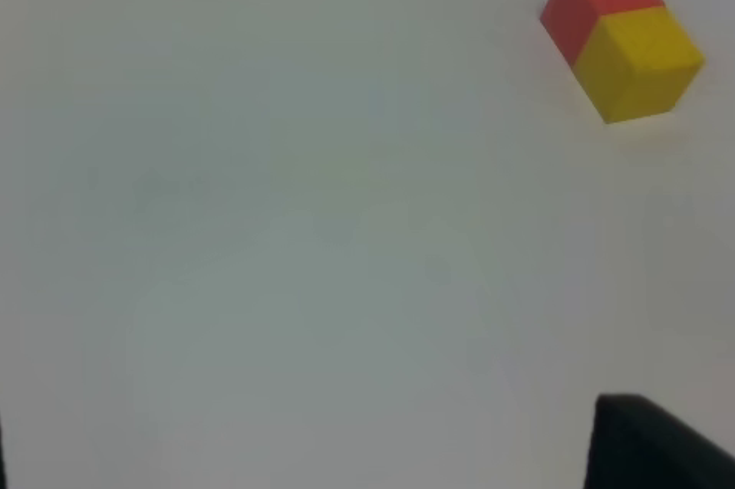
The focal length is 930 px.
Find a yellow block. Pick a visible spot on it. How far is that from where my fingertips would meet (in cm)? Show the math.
Where the fingertips would meet: at (303, 423), depth: about 12.4 cm
Yellow block: at (636, 65), depth: about 43.6 cm
Forward = object depth - fingertip depth = 43.6 - 12.4 = 31.2 cm
Right of the fingertips: about 16.3 cm
Down from the fingertips: about -9.2 cm
Straight-line distance = sqrt(forward^2 + right^2 + down^2) = sqrt(31.2^2 + 16.3^2 + (-9.2)^2) = 36.4 cm
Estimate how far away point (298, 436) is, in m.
0.347
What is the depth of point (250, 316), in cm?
37.8
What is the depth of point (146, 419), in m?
0.347
